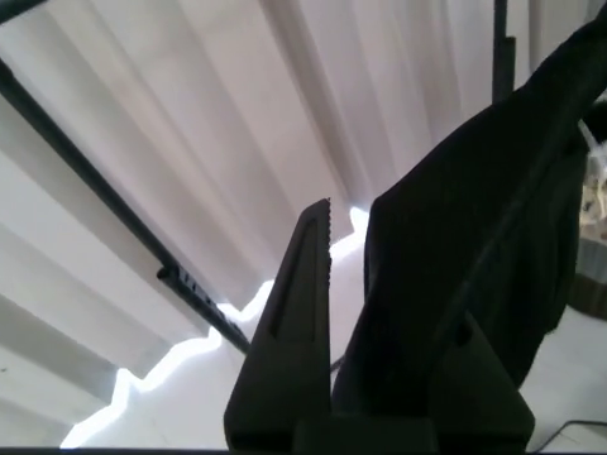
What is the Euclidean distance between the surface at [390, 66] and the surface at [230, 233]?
about 65.4 cm
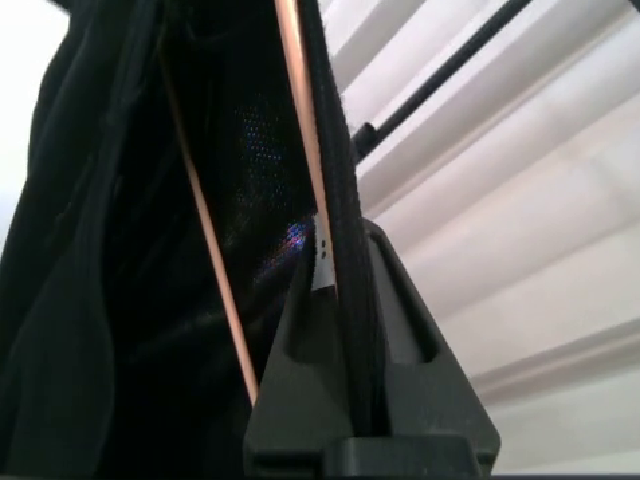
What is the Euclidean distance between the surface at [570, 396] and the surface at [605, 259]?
about 30.1 cm
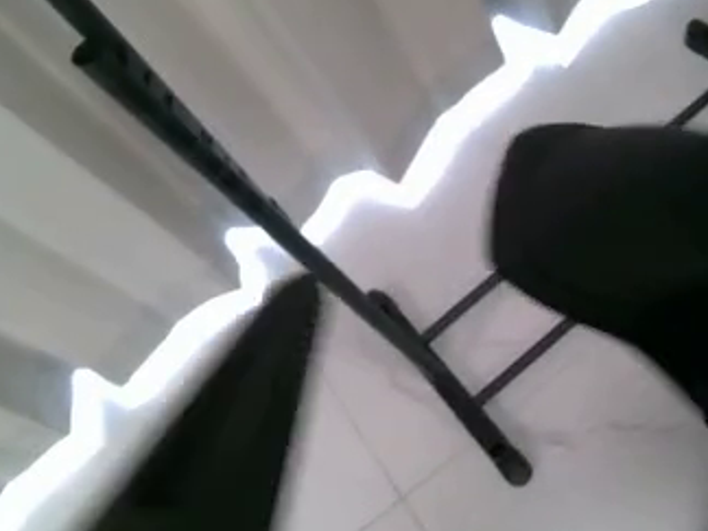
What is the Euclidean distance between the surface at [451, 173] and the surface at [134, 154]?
about 49.8 cm
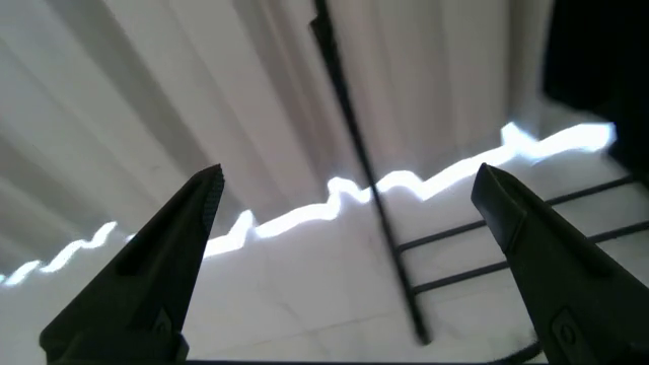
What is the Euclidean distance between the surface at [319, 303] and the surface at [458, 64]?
about 81.8 cm
